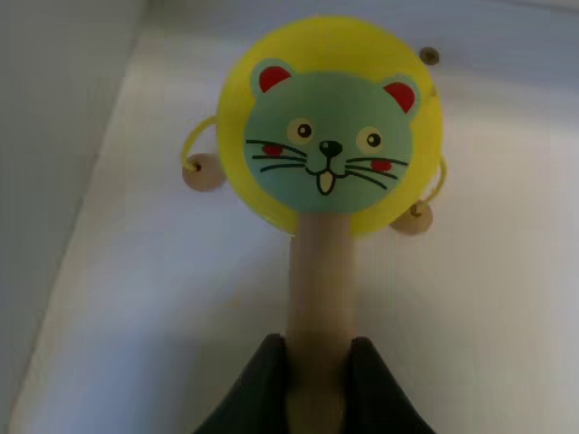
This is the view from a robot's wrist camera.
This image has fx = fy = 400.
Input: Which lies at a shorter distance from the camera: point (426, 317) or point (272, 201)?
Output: The nearer one is point (272, 201).
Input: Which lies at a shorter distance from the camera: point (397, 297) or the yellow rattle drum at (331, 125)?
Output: The nearer one is the yellow rattle drum at (331, 125).
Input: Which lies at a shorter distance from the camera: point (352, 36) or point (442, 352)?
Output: The nearer one is point (352, 36).
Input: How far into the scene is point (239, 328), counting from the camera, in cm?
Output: It's 11.3 cm away.
